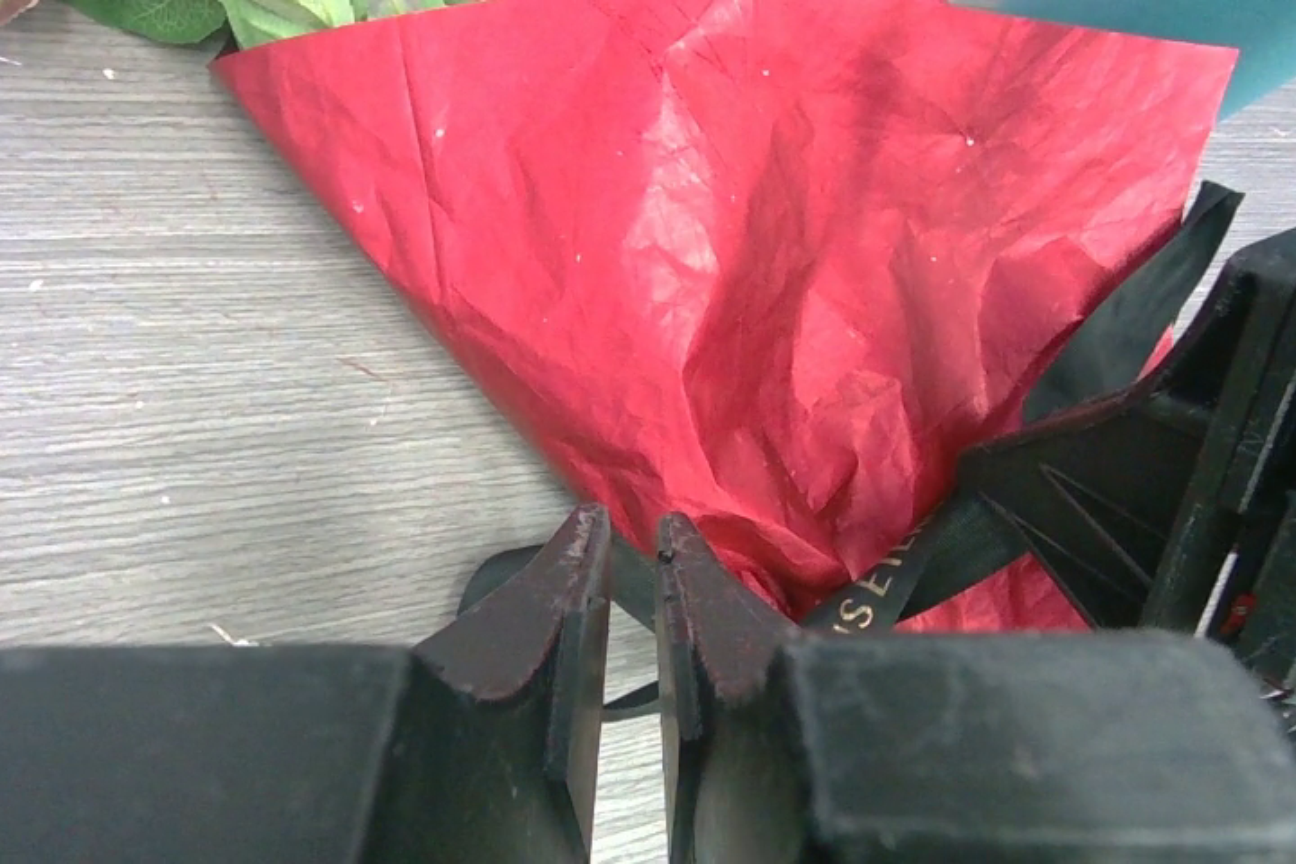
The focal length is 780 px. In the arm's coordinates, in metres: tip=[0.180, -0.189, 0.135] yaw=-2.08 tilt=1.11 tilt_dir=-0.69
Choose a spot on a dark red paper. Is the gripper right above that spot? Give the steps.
Dark red paper: at (755, 224)
Spot straight below the gripper: (505, 559)
Error right in the image ≈ 0.051 m
Error up in the image ≈ 0.090 m
Image right, in the arm's axes = (cos(yaw), sin(yaw)) = (cos(-2.08), sin(-2.08)) = (-0.487, -0.873)
Image up, in the arm's axes = (-sin(yaw), cos(yaw)) = (0.873, -0.487)
Move = error right × image right + error up × image up = 0.051 × (-0.487, -0.873) + 0.090 × (0.873, -0.487) = (0.054, -0.088) m
Target = tip + move = (0.180, -0.189) + (0.054, -0.088) = (0.234, -0.277) m
Distance to move = √(0.054² + (-0.088)²) = 0.103 m
Lined up (within 0.02 m)? 0.103 ≥ 0.02, so no
